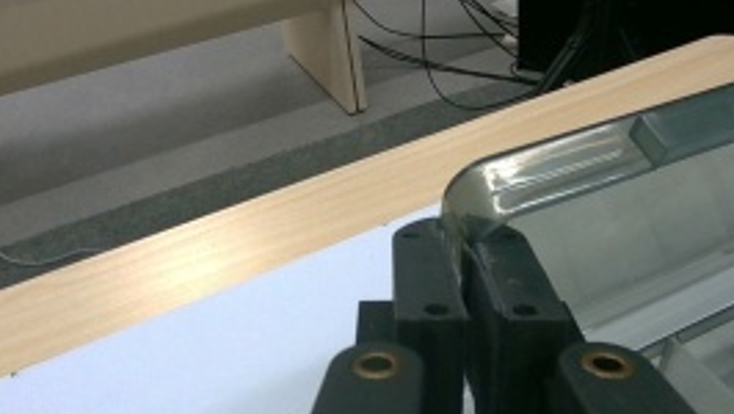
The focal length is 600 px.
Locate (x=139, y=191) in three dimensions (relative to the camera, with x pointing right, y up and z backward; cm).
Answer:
(-60.5, 3.9, -164.5)

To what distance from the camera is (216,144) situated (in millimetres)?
1794

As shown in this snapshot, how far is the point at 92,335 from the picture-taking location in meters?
0.337

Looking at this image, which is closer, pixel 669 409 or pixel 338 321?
pixel 669 409

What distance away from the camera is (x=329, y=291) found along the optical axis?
0.313m

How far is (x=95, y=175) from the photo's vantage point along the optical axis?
173.8 cm

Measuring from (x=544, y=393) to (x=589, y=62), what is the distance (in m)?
1.448

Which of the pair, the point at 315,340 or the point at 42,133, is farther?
the point at 42,133

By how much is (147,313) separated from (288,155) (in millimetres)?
1377

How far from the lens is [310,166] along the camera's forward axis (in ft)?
5.414

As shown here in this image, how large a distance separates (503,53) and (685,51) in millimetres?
1580

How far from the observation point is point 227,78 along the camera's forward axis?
215.7cm

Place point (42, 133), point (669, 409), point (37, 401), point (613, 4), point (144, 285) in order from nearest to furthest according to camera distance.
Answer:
point (669, 409)
point (37, 401)
point (144, 285)
point (613, 4)
point (42, 133)

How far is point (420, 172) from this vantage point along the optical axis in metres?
0.421

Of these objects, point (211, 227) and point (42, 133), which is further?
point (42, 133)

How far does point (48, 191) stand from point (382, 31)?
124.9 centimetres

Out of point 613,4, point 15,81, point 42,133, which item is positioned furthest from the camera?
point 42,133

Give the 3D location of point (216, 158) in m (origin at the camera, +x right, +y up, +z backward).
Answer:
(-0.423, 0.135, -1.738)

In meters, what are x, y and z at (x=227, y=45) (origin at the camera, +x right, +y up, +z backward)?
(-0.537, 0.626, -2.396)

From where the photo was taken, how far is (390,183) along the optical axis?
416 mm

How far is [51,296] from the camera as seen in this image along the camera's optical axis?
0.368 metres

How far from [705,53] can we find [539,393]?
1.743ft

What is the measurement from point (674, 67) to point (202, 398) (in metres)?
0.451
